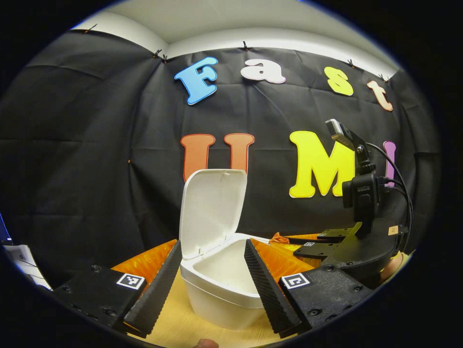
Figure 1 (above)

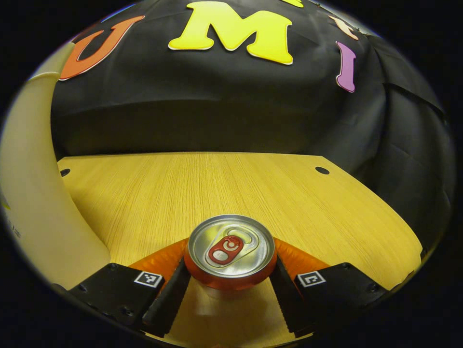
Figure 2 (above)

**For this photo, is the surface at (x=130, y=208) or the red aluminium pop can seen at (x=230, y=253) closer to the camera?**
red aluminium pop can seen at (x=230, y=253)

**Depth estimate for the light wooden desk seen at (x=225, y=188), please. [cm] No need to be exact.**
31

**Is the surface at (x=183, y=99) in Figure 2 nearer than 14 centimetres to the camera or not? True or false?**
false

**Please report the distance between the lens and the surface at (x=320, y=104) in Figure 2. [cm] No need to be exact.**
43

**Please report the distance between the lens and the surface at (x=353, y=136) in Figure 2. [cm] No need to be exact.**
49

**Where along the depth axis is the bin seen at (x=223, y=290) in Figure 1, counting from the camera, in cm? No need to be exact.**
16

